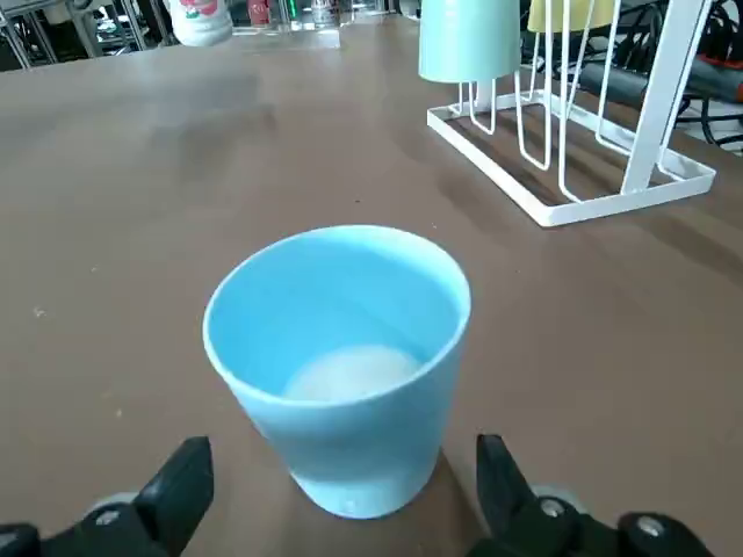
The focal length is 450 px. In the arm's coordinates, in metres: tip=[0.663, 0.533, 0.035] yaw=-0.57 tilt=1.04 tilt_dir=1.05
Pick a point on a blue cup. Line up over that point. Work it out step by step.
Blue cup: at (347, 382)
Where the gripper would land: (357, 480)
Offset right in the picture ~ 0.000 m
Offset up in the picture ~ 0.021 m
Picture right, in the arm's axes = (cos(yaw), sin(yaw)) = (cos(-0.57), sin(-0.57)) = (0.842, -0.540)
Picture up, in the arm's axes = (-sin(yaw), cos(yaw)) = (0.540, 0.842)
Move = offset right * picture right + offset up * picture up = 0.000 * (0.842, -0.540) + 0.021 * (0.540, 0.842) = (0.011, 0.018) m
New position = tip + move = (0.663, 0.533) + (0.011, 0.018) = (0.674, 0.551) m
Length of the move = sqrt(0.011**2 + 0.018**2) = 0.021 m
Lined up to begin with (within 0.02 m)? 0.021 >= 0.02, so no
